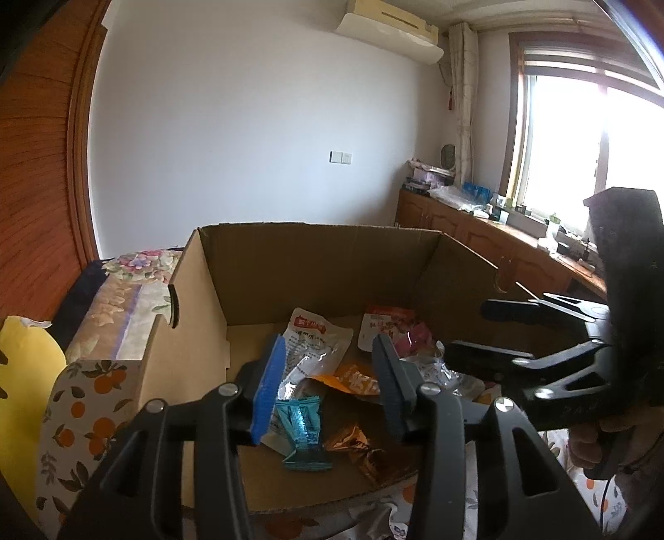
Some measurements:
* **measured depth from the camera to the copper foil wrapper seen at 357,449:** 16.2 centimeters
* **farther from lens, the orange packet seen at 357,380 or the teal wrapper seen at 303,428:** the orange packet
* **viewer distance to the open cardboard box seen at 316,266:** 28.5 centimeters
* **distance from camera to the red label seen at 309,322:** 29.0 centimeters
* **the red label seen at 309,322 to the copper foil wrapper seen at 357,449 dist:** 15.6 centimeters
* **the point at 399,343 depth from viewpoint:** 22.6 centimeters
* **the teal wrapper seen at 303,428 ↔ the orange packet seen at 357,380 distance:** 6.3 centimeters
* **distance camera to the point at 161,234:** 156.9 centimeters
